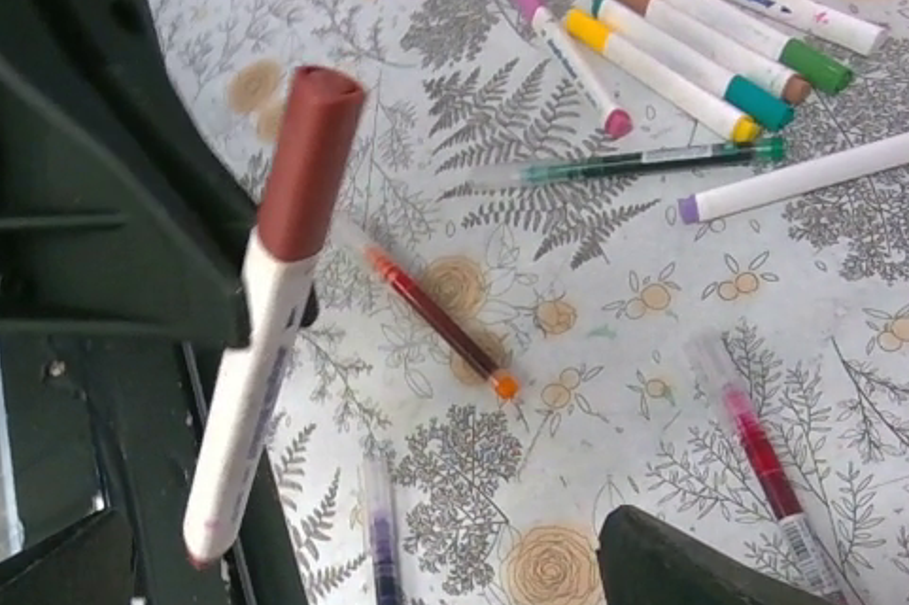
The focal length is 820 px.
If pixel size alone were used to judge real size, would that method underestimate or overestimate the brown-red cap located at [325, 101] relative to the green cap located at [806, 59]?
Overestimate
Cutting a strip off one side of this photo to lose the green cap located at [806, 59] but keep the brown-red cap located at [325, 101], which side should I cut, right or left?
Right
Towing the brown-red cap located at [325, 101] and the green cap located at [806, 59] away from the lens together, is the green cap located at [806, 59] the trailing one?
No
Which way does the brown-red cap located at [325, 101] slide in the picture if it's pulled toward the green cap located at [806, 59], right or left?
Right
